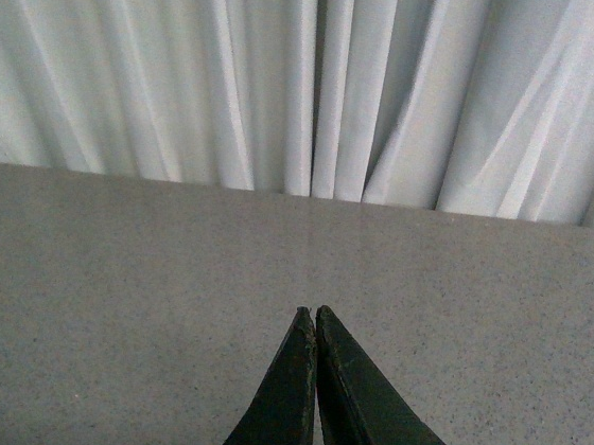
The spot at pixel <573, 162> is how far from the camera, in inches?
Close to 20.5 in.
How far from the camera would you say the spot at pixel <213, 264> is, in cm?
That's 49.9 cm.
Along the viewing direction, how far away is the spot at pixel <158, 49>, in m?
0.557 m, roughly.
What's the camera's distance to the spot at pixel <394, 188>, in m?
0.591 m.
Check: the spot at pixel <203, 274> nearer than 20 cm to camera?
No
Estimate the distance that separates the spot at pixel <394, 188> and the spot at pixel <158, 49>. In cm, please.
My estimate is 37.1 cm.
